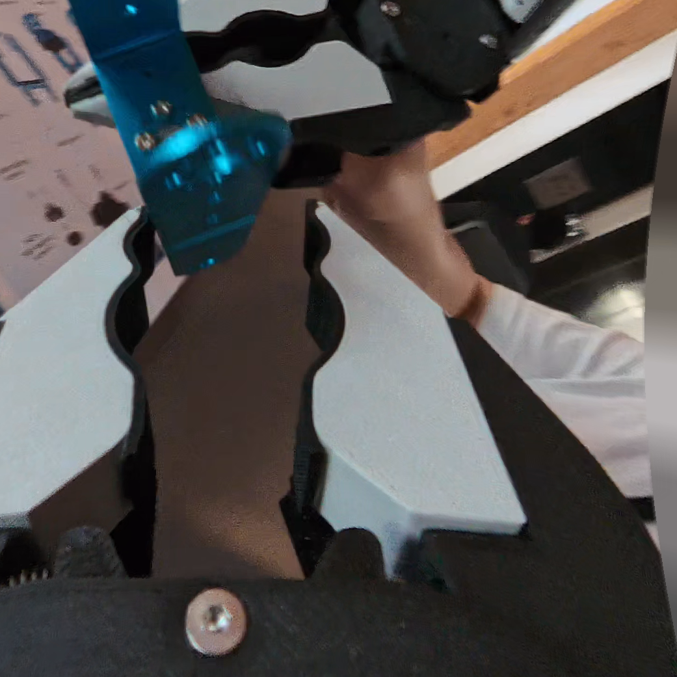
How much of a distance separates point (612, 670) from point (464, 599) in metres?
0.01

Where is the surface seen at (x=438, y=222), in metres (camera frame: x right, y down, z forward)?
(0.053, -0.069, 0.307)

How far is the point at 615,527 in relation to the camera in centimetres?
7.4

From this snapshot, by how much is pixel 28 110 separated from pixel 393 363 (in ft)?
0.74

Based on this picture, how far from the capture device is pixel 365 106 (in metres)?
0.17

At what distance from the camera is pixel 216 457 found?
24.7 cm

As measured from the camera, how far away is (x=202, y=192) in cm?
9.2

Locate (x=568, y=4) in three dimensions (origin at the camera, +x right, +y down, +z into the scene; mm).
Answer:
(80, -121, 190)

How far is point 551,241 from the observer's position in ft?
16.95

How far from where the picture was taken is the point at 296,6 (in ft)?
0.53

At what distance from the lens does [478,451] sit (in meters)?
0.08

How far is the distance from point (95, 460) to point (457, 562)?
0.04 metres

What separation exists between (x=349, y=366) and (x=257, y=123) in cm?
4.3

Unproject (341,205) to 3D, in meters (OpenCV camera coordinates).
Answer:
(0.000, -0.071, 0.270)

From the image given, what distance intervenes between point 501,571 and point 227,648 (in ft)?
0.10

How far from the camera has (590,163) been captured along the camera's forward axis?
4797mm

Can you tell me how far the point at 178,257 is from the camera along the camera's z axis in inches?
4.74
